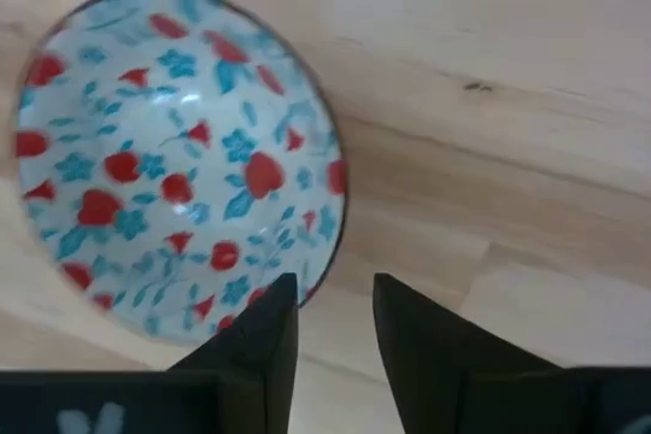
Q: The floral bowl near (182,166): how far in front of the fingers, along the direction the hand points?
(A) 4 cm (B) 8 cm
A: B
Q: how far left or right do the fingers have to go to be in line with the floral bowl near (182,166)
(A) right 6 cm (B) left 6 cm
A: B
